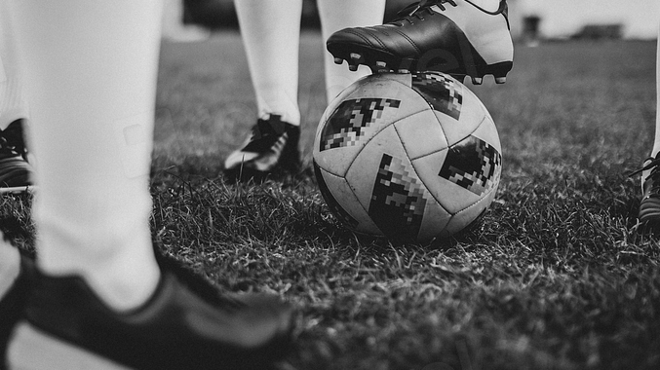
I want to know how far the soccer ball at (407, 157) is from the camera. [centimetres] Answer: 106.4cm
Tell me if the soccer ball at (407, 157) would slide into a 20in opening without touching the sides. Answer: yep
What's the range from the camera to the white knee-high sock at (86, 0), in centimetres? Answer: 62.3cm
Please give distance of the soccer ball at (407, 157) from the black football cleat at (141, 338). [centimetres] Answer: 51.5cm
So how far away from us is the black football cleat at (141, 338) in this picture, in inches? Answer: 24.9in
